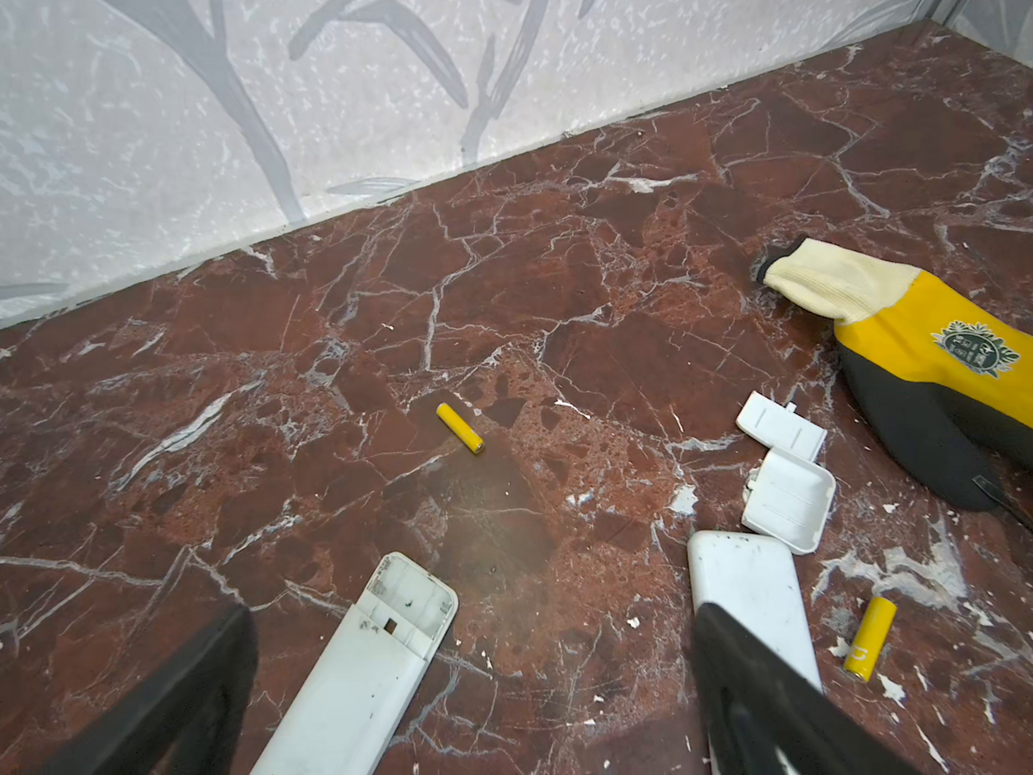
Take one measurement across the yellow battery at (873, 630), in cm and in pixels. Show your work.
Actual size ≈ 4.2 cm
Opposite edges: (855, 675), (886, 599)
Apparent size = √((886 − 855)² + (675 − 599)²) = 82 px
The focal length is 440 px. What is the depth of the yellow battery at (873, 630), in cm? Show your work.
Depth = focal length × actual size / apparent size = 440 × 4.2 / 82 = 22.5 cm
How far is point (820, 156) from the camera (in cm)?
43.1
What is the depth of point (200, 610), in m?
0.284
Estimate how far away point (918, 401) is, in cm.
27.5
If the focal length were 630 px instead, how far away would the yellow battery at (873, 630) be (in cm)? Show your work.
Depth = focal length × actual size / apparent size = 630 × 4.2 / 82 = 32.3 cm
